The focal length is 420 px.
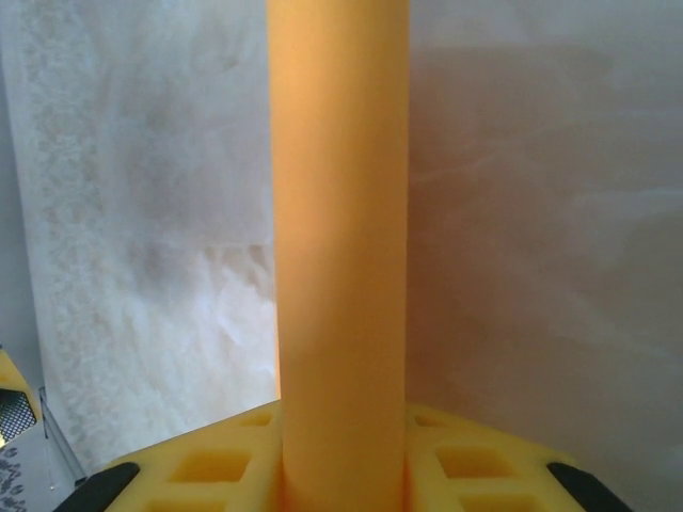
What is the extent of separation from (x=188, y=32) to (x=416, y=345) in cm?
15.4

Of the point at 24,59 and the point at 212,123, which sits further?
the point at 24,59

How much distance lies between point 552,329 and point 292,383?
5.4 cm

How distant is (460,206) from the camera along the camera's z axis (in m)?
0.094

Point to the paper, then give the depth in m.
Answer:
(339, 245), 0.057 m

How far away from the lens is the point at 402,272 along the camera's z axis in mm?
62

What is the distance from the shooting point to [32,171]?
0.432m

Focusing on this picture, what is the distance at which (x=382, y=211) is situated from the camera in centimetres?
5.8

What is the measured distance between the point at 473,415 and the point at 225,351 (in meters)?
0.117

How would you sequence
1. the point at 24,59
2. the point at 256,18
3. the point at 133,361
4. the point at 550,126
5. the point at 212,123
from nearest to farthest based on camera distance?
1. the point at 550,126
2. the point at 256,18
3. the point at 212,123
4. the point at 133,361
5. the point at 24,59

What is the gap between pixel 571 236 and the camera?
79mm

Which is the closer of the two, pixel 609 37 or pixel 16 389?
pixel 609 37

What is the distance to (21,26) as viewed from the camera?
14.85 inches

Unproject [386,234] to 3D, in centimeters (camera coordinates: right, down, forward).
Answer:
(0.6, -0.4, 5.8)

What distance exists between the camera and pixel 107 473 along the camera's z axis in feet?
0.205

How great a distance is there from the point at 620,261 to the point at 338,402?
56mm

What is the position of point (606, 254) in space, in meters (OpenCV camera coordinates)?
(0.048, -0.001, 0.075)

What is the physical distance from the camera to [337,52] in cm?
5.4
